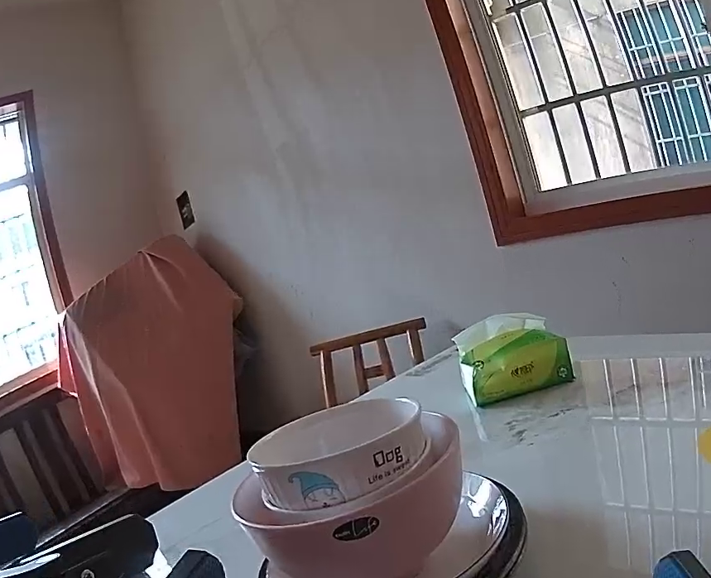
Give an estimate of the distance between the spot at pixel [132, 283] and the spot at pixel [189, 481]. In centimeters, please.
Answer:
95.7 cm
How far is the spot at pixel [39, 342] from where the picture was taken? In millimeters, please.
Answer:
2520 mm
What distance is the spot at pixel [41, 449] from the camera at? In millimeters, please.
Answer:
2219 mm
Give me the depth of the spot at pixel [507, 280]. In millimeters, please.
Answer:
1419 mm
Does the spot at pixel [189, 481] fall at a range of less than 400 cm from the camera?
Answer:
Yes
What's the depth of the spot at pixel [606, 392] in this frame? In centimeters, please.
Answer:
50.8 cm
